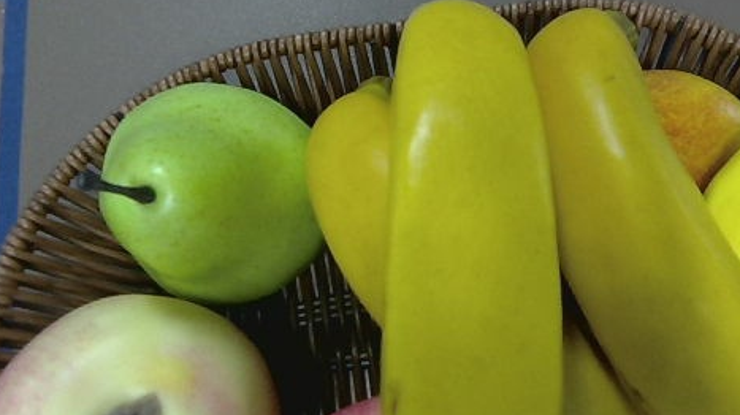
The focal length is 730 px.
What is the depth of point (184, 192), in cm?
19.2
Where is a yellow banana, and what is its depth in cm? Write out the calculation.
Pixel: (696, 347)
Edges: (601, 341), (738, 262)
Size in the image = sqrt((738 - 601)^2 + (341 - 262)^2) = 158 px
Physical size: about 3.7 cm
Distance = focal length * physical size / size in the image = 730 * 3.7 / 158 = 17.1 cm
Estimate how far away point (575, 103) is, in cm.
17.9
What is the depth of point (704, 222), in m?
0.17
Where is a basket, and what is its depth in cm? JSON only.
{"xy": [62, 260], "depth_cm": 25.4}
